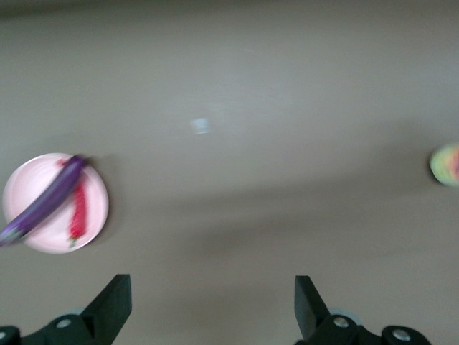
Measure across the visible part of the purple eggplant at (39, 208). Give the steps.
Physical size ≈ 23.1 cm
Endpoints: (6, 244), (85, 160)
Size in pixels = √((85 - 6)² + (244 - 160)²) = 115 px
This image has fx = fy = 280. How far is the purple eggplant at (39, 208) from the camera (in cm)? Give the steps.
Depth = focal length · physical size / size in pixels = 280 · 23.1 / 115 = 56.2 cm
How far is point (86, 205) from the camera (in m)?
0.563
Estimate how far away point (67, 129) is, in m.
0.560
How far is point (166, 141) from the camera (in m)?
0.561
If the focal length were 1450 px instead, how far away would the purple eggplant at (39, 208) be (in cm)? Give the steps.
Depth = focal length · physical size / size in pixels = 1450 · 23.1 / 115 = 291.3 cm
